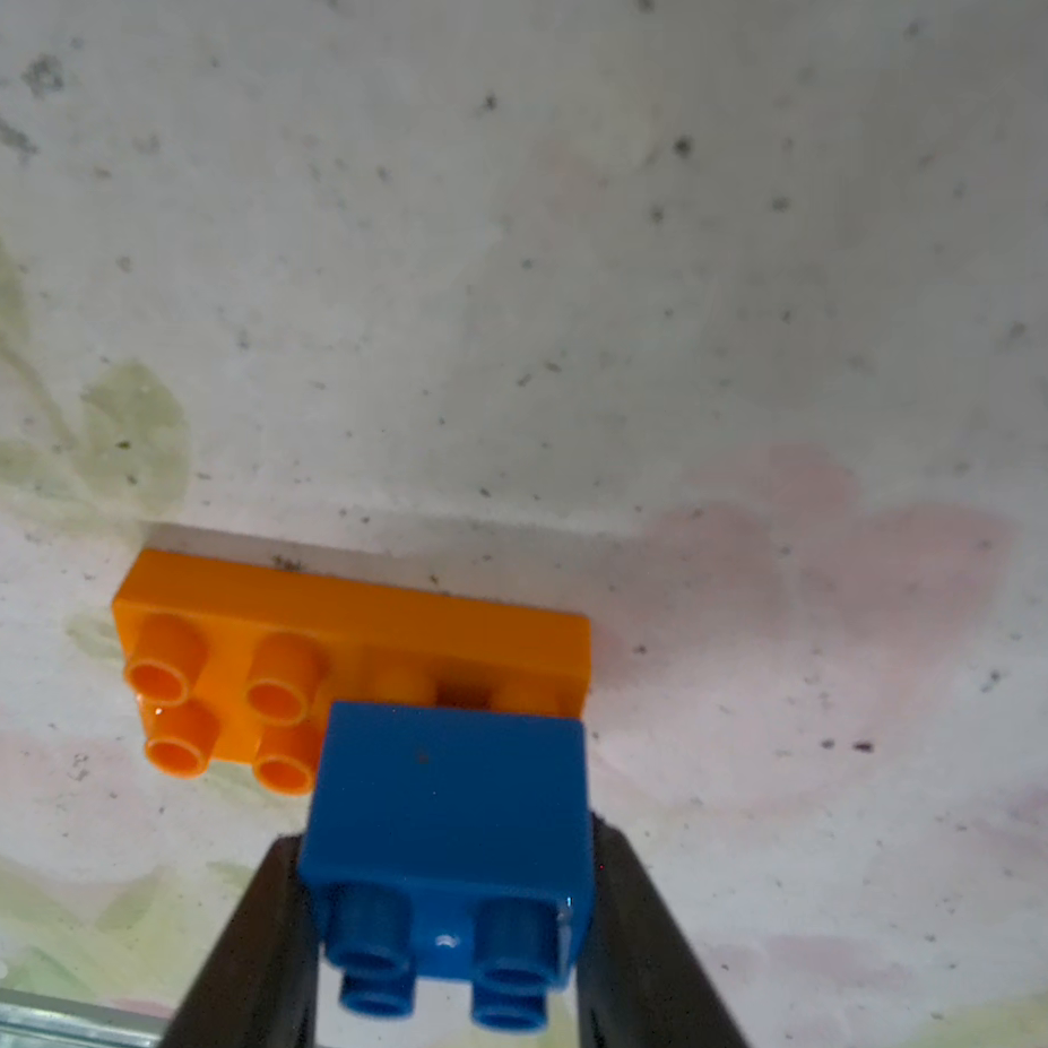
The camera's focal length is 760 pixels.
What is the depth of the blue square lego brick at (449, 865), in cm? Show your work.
Real size ≈ 3.1 cm
Opposite edges: (302, 852), (593, 879)
Size in pixels = √((593 - 302)² + (879 - 852)²) = 292 px
Depth = focal length · real size / size in pixels = 760 · 3.1 / 292 = 8.1 cm
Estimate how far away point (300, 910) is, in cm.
8.3
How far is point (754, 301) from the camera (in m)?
0.08
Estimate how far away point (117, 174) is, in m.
0.08
